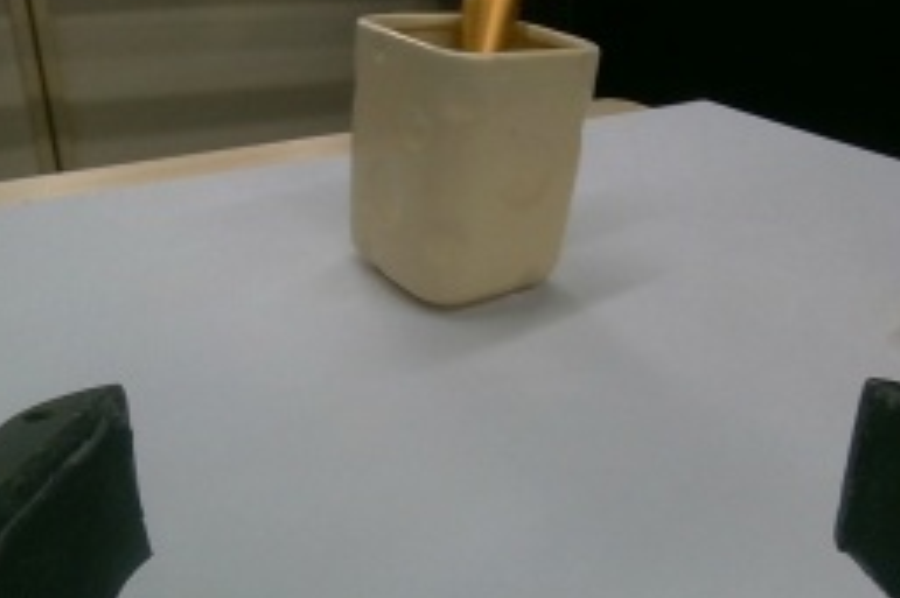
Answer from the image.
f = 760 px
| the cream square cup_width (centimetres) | 10 |
